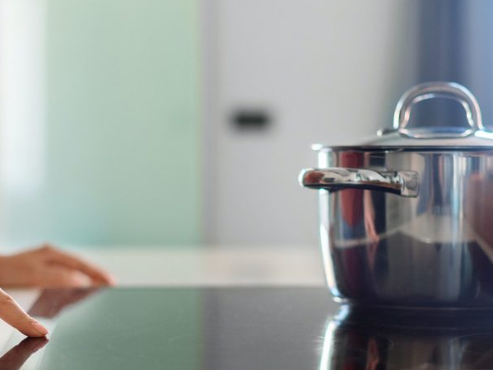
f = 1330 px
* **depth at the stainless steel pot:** 43.2 in
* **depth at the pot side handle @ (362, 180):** 43.4 in
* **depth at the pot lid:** 46.0 in
